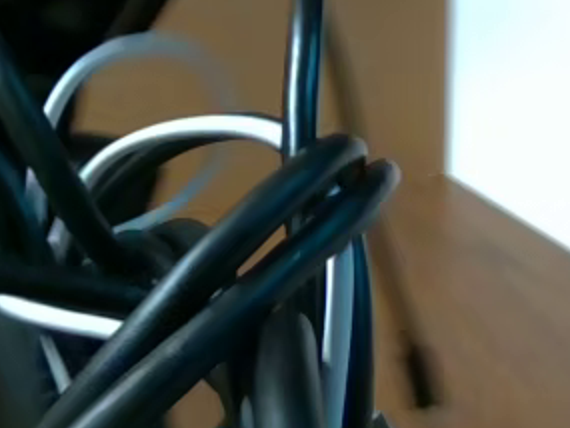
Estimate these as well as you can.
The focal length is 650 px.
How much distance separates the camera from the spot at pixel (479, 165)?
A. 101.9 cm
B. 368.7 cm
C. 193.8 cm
A
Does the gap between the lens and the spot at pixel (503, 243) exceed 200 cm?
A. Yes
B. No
B
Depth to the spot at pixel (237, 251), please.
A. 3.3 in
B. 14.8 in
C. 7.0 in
A
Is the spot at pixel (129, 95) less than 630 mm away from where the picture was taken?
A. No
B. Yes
A
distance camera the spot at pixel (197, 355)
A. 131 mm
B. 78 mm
B
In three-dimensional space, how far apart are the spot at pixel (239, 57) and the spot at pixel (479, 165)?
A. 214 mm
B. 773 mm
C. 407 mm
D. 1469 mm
C
